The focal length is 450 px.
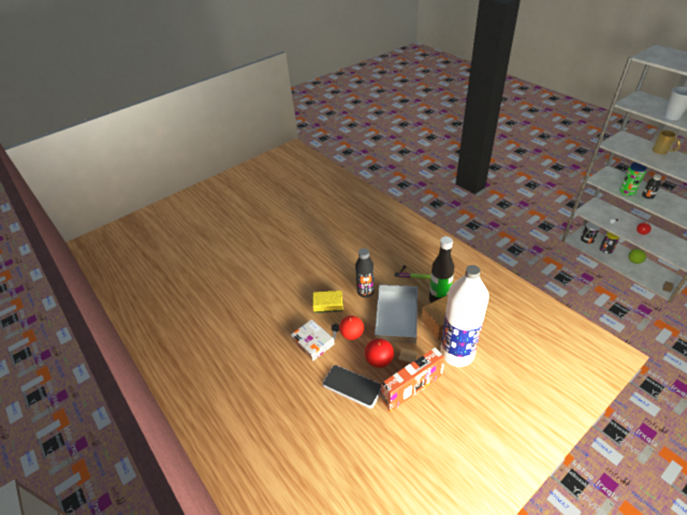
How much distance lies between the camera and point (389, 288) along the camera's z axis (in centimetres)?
135.0

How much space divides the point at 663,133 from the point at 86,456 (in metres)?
2.937

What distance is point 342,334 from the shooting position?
4.003ft

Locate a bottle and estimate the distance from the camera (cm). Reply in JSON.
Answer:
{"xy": [464, 318], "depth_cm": 103.2}

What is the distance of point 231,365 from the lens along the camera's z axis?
47.77 inches

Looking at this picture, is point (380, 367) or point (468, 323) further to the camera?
point (380, 367)

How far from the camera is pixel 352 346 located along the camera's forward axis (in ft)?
4.045

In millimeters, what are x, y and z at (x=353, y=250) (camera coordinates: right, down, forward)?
(34, -23, 1503)

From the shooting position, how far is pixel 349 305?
1.336m

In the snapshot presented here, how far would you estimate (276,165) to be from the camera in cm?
190.4

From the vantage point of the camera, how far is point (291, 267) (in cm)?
146.4

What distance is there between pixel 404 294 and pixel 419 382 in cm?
32.1

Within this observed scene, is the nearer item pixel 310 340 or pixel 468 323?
pixel 468 323

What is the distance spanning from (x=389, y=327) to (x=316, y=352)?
21.8cm

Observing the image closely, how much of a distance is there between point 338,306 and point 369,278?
12.0cm

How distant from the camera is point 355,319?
4.015 ft

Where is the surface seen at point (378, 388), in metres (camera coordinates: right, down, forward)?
(0.087, 0.326, 1.127)

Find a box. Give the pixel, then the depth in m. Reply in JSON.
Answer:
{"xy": [312, 339], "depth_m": 1.222}

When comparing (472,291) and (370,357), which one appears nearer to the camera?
(472,291)
